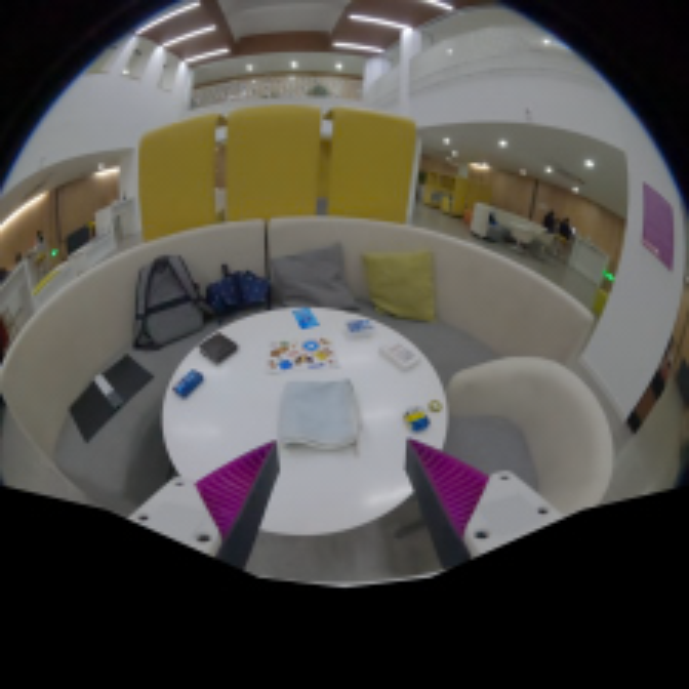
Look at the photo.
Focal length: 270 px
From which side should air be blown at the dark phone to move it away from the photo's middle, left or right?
right

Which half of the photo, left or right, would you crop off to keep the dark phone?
right

